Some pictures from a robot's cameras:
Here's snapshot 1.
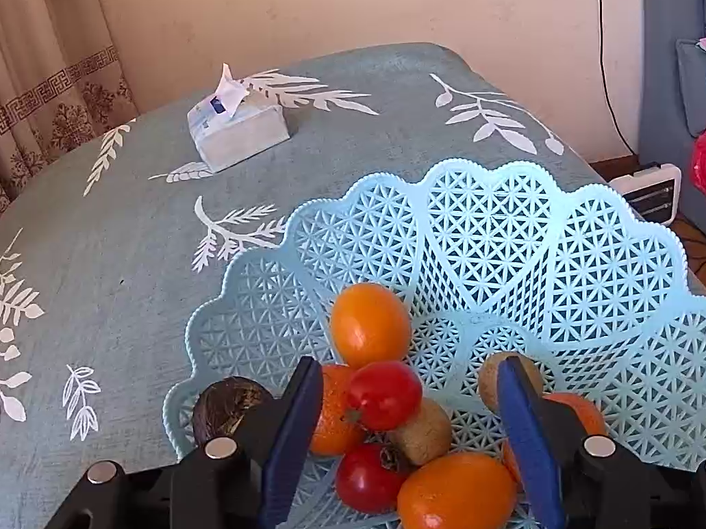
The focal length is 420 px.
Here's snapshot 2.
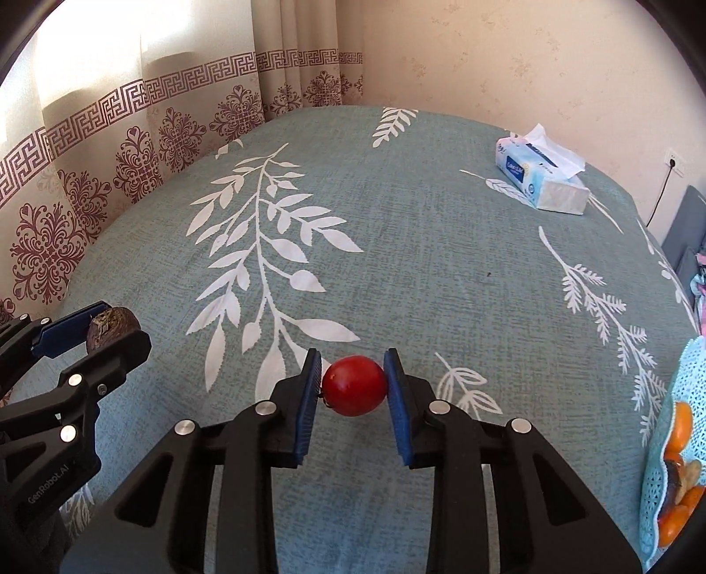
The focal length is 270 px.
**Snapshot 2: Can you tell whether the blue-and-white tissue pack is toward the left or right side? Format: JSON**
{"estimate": "right"}

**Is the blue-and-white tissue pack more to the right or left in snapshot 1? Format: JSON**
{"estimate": "left"}

